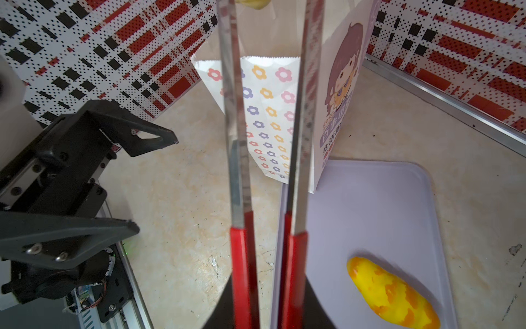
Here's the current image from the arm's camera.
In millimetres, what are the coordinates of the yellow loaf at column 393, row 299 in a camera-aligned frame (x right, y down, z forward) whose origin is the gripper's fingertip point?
184, 138, 172
